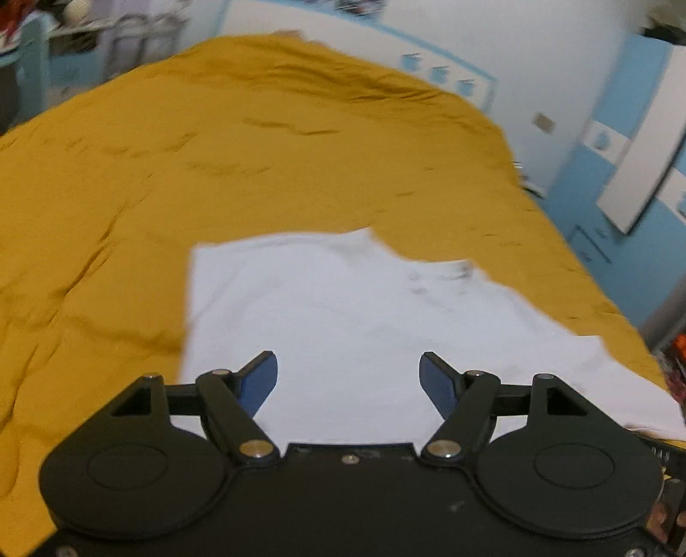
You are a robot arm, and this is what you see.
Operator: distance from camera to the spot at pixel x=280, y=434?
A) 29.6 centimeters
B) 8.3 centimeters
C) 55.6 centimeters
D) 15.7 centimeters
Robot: D) 15.7 centimeters
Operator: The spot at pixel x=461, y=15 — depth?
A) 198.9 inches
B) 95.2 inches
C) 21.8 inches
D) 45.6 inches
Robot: D) 45.6 inches
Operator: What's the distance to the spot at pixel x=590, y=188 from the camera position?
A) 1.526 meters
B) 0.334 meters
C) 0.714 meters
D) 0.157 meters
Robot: A) 1.526 meters
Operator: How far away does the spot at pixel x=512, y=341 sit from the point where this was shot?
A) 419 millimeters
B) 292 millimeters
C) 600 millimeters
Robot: B) 292 millimeters
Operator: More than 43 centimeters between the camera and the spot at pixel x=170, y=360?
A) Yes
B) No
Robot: B) No
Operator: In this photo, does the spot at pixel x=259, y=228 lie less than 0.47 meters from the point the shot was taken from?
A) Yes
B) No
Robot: A) Yes
